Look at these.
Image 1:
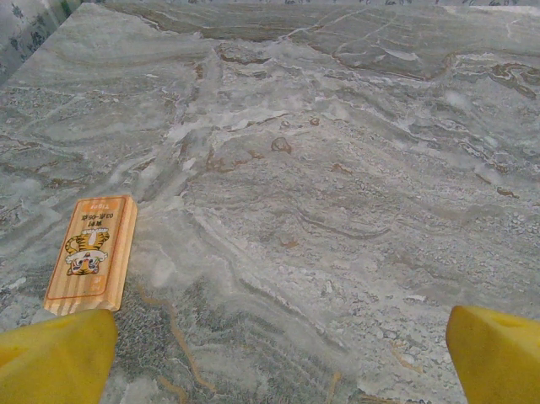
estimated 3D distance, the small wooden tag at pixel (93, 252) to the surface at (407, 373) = 15.3 cm
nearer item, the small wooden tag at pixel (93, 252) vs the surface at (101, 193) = the small wooden tag at pixel (93, 252)
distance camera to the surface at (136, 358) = 14.4 cm
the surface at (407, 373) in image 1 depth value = 13.8 cm
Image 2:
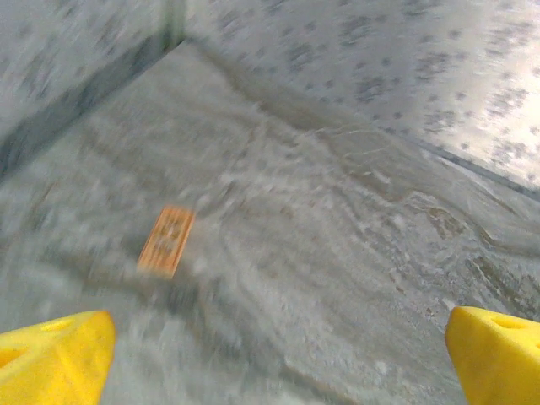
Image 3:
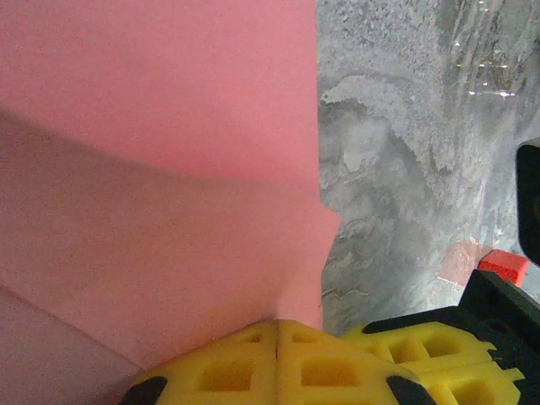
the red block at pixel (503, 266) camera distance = 30.0 cm
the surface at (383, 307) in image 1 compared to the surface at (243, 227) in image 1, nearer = the surface at (383, 307) in image 1
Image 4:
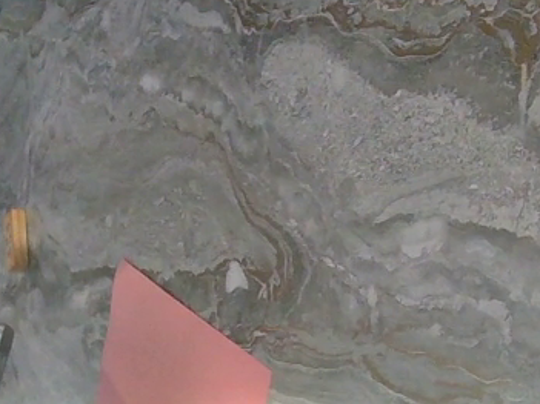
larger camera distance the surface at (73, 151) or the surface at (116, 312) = the surface at (73, 151)
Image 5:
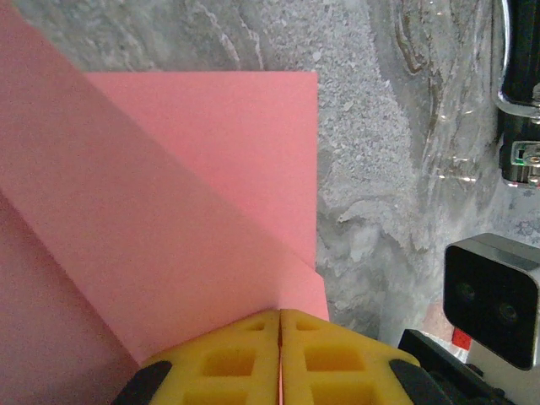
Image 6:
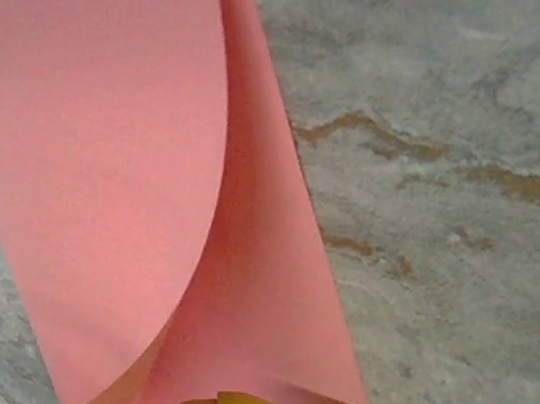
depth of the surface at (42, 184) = 13.2 cm
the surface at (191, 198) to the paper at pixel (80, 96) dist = 3.0 cm
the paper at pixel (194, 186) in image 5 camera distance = 6.4 cm
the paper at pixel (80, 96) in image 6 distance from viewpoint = 11.0 cm
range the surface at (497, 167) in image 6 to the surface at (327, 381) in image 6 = 4.4 cm
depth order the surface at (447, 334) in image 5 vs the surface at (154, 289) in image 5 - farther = the surface at (447, 334) in image 5
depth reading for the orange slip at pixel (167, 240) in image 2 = 28.0 cm
